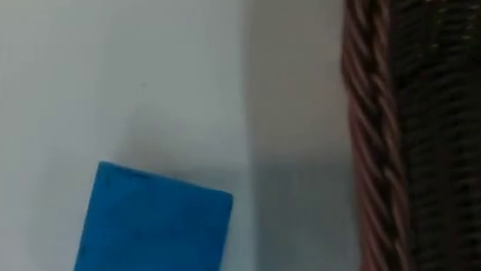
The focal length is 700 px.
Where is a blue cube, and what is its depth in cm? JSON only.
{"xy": [155, 230], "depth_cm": 24.0}
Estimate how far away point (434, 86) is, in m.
0.300
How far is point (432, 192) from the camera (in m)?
0.293
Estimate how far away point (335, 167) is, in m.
0.302
